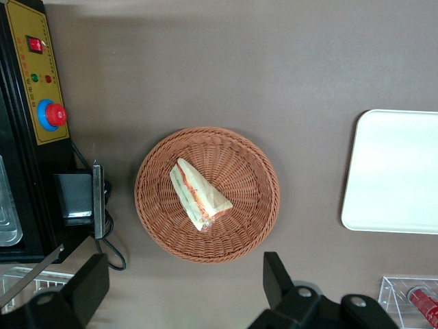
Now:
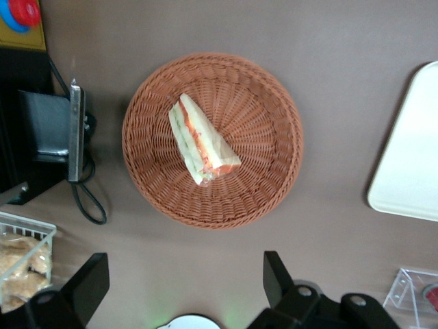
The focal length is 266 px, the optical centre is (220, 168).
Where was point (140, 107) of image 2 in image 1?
[147, 173]
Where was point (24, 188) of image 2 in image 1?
[61, 249]
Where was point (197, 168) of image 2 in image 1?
[197, 217]
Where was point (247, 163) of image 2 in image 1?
[237, 205]
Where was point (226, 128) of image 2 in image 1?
[217, 180]
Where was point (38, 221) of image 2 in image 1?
[67, 273]
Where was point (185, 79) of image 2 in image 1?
[180, 147]
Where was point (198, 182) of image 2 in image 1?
[199, 229]
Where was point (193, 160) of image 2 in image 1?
[193, 211]
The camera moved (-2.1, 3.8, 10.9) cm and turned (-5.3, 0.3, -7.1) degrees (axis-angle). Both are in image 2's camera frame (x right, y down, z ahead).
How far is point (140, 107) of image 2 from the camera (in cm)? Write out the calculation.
In image 1: (147, 173)
Lens distortion: small
Without the rotation = (147, 173) rotated by (5.3, -0.3, 7.1) degrees = (147, 139)
Shift in y = 139 - 107 = 32 px
Pixels from centre = 139 - 168 = -29 px
Depth = (focal length · move down - pixels from centre · move ahead) / shift = (266 · 3.8 - (-29) · 10.9) / 32 = (1010.8 - (-316.1)) / 32 = 1326.9 / 32 = 41.5 cm
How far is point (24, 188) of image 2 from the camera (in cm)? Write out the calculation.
In image 1: (61, 249)
Lens distortion: small
Without the rotation = (61, 249) rotated by (5.3, -0.3, 7.1) degrees = (55, 203)
Shift in x = 55 - 24 = 31 px
Pixels from centre = 55 - 220 = -165 px
Depth = (focal length · move right - pixels from centre · move ahead) / shift = (266 · (-2.1) - (-165) · 10.9) / 31 = (-558.6 - (-1798.5)) / 31 = 1239.9 / 31 = 40.0 cm
